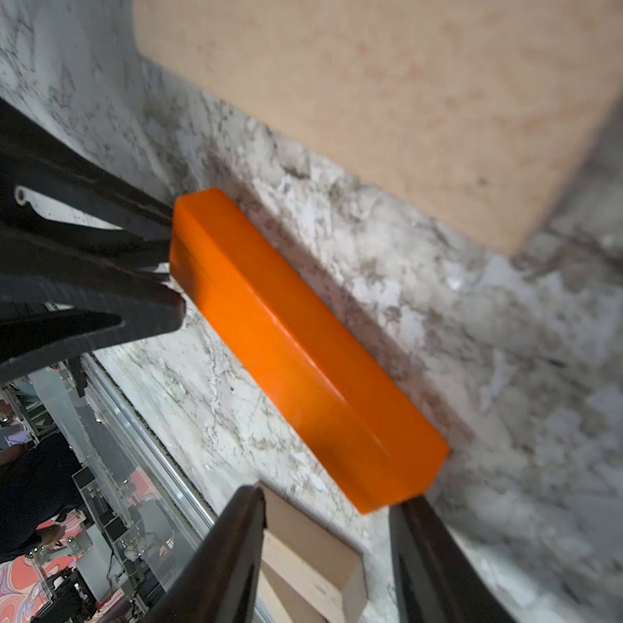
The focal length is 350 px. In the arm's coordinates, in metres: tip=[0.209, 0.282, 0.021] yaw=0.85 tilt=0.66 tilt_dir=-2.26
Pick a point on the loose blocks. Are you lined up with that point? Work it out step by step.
Loose blocks: pixel (312, 560)
Spot straight below the gripper: (355, 461)
Gap right in the image: about -0.010 m
Gap up in the image: about -0.049 m
Image right, in the arm's axes = (cos(yaw), sin(yaw)) = (cos(0.85), sin(0.85)) = (0.660, 0.751)
Image up, in the arm's axes = (-sin(yaw), cos(yaw)) = (-0.751, 0.660)
Move = gap right * image right + gap up * image up = -0.010 * (0.660, 0.751) + (-0.049) * (-0.751, 0.660) = (0.030, -0.040) m
New position = tip + move = (0.209, 0.282) + (0.030, -0.040) = (0.239, 0.242) m
Distance to move = sqrt(0.030^2 + (-0.040)^2) = 0.050 m
Lined up (within 0.02 m)? 0.050 >= 0.02, so no
